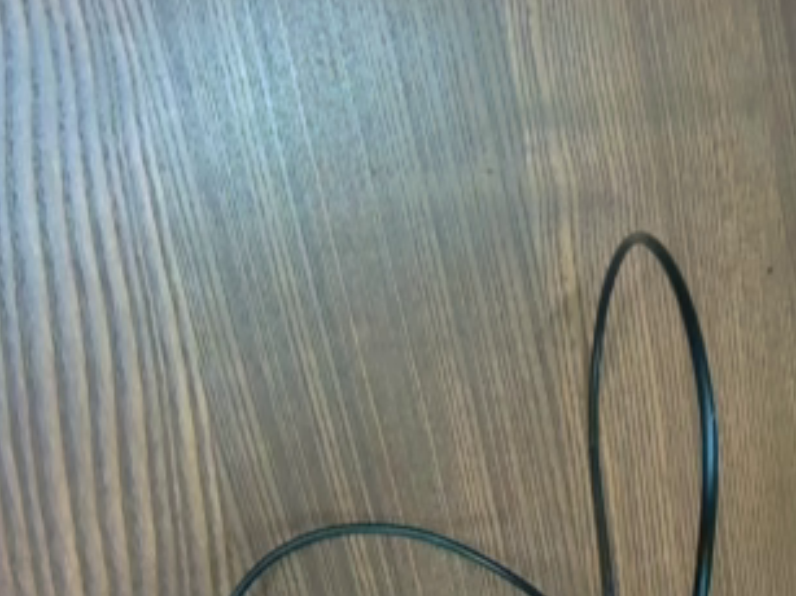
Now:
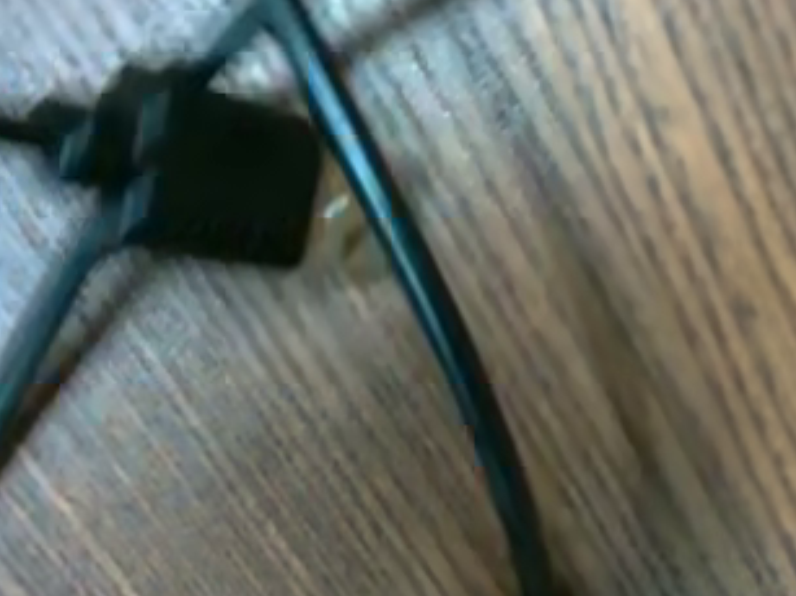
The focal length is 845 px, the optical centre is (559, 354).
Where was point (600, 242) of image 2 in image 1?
[538, 311]
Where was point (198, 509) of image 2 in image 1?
[392, 353]
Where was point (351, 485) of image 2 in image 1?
[440, 361]
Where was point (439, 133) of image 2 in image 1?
[502, 264]
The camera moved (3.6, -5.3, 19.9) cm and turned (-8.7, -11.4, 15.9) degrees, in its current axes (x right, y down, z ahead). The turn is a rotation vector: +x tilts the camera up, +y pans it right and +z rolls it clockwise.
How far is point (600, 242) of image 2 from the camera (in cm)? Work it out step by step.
In image 1: (538, 311)
Lens distortion: small
Corrected for the turn = (538, 311) rotated by (8.7, 11.4, -15.9) degrees = (677, 164)
Disparity in y = 164 - 242 = -78 px
Pixels from centre = 164 - 354 = -190 px
Depth = (focal length × move down - pixels from centre × move ahead) / disparity = (845 × (-5.3) - (-190) × 19.9) / (-78) = (-4478.5 - (-3781)) / (-78) = -697.5 / (-78) = 8.9 cm
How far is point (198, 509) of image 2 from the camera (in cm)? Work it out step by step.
In image 1: (392, 353)
Lens distortion: small
Corrected for the turn = (392, 353) rotated by (8.7, 11.4, -15.9) degrees = (548, 249)
Disparity in x = 548 - 198 = 350 px
Pixels from centre = 548 - 559 = -11 px
Depth = (focal length × move right - pixels from centre × move ahead) / disparity = (845 × 3.6 - (-11) × 19.9) / 350 = (3042 - (-218.9)) / 350 = 3260.9 / 350 = 9.3 cm
